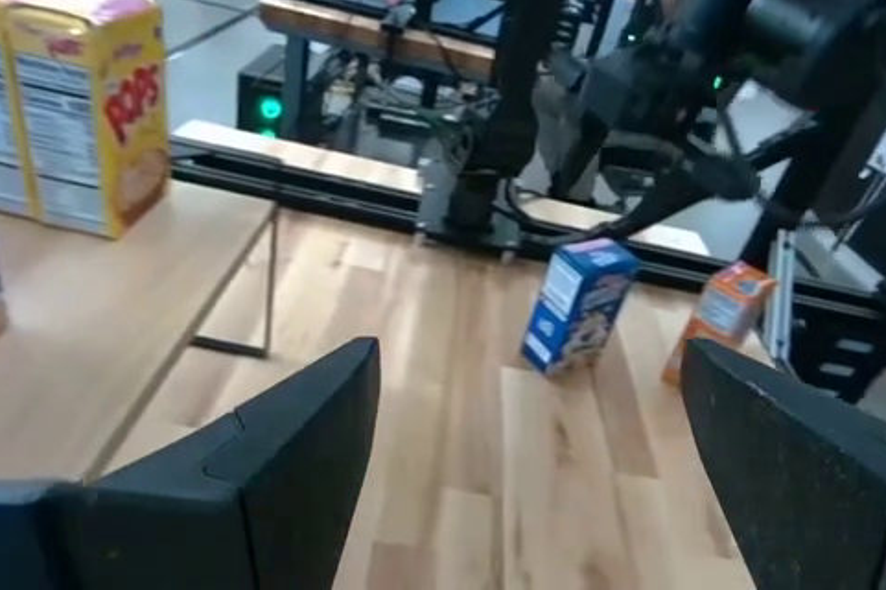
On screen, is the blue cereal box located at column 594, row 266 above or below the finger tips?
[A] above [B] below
A
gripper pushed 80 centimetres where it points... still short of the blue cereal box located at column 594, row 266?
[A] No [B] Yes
A
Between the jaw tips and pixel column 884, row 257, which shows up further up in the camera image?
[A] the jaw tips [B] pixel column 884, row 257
B
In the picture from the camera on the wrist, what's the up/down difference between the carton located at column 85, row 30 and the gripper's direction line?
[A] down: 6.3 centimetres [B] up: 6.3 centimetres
B
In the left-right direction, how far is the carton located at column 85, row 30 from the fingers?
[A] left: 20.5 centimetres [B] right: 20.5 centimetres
A
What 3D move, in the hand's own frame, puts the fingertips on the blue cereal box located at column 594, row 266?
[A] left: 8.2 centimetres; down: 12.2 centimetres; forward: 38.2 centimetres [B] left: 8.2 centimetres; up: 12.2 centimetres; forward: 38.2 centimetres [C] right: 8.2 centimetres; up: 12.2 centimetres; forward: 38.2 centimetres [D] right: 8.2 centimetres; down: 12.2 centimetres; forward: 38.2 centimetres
D
